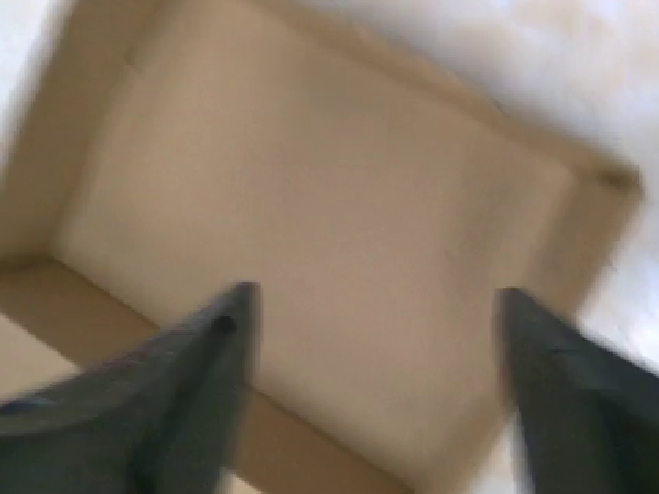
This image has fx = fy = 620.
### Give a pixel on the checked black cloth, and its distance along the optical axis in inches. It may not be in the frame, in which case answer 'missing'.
missing

